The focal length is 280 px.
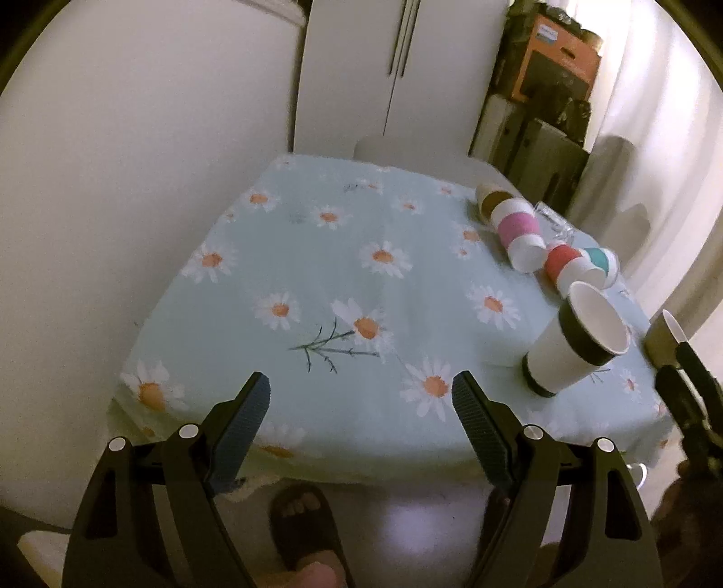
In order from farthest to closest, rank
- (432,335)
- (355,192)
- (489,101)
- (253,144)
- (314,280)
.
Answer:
(489,101), (253,144), (355,192), (314,280), (432,335)

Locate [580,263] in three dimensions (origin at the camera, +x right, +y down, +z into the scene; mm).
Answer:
(279, -51, 276)

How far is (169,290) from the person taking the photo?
221 millimetres

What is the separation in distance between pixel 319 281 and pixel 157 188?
1.779ft

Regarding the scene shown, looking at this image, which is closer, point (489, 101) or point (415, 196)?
point (415, 196)

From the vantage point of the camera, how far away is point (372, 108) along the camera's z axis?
1.242 metres

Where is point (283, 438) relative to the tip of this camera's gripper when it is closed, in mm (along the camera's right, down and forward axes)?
(-53, 56, 35)

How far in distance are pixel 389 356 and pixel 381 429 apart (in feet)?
0.201

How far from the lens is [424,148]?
0.836 m

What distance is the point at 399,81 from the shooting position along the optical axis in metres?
1.116

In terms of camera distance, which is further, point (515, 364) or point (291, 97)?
point (291, 97)

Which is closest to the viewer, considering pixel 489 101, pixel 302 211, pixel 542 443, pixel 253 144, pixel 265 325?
pixel 542 443

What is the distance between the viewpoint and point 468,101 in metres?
1.154

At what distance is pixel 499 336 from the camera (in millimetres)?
252

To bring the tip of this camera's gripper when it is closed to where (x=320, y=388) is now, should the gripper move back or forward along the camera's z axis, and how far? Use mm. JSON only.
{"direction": "forward", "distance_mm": 60}

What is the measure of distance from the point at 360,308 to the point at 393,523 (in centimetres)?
47.5

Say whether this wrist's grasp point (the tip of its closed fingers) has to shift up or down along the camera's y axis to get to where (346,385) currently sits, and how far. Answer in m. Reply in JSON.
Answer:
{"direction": "down", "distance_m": 0.024}

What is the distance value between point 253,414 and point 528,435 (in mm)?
97

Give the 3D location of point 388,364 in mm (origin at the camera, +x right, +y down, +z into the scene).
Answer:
(20, 48, 213)

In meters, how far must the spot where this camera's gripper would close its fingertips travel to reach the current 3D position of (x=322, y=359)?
0.082

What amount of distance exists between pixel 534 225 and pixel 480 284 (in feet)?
0.437

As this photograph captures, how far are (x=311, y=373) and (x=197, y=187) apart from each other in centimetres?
75.2

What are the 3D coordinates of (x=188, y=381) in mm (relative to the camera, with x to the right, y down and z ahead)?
(-128, 57, 170)

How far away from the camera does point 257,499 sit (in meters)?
0.422

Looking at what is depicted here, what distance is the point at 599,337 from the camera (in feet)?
0.481

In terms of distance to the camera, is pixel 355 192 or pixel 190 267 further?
pixel 355 192

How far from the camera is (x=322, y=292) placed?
0.253m
